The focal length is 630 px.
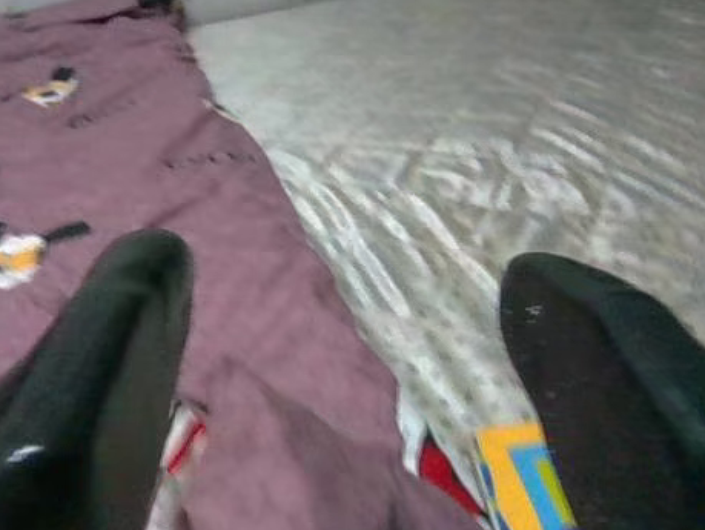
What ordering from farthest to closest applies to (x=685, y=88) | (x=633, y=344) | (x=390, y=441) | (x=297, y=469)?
(x=685, y=88)
(x=390, y=441)
(x=297, y=469)
(x=633, y=344)

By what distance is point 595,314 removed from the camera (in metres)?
0.079

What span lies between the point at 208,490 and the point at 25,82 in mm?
889

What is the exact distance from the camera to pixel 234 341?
422 mm

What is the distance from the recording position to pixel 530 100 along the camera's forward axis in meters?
0.782

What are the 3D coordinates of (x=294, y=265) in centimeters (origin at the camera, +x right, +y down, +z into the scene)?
(-4.6, -0.1, 48.3)

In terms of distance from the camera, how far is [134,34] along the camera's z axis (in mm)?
1048

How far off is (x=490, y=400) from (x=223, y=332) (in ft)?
0.603

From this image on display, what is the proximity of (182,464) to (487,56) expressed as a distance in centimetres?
80.9

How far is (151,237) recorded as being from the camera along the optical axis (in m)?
0.094

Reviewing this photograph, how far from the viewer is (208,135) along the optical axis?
0.717m

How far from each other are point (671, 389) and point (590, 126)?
702 mm

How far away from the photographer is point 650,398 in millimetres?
68

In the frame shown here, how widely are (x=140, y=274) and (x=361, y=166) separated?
0.607 metres

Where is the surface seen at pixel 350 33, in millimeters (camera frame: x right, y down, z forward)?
(-4, -419, 1096)

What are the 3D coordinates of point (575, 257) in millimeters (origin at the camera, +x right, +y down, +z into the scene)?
(180, -7, 518)

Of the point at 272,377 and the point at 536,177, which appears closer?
the point at 272,377

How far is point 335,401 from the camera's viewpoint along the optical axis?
0.376 meters

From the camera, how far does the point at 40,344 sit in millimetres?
69

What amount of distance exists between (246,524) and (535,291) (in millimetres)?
191

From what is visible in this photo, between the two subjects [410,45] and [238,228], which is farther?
[410,45]

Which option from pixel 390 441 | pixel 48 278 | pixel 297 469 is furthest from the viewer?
pixel 48 278

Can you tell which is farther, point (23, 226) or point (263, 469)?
point (23, 226)
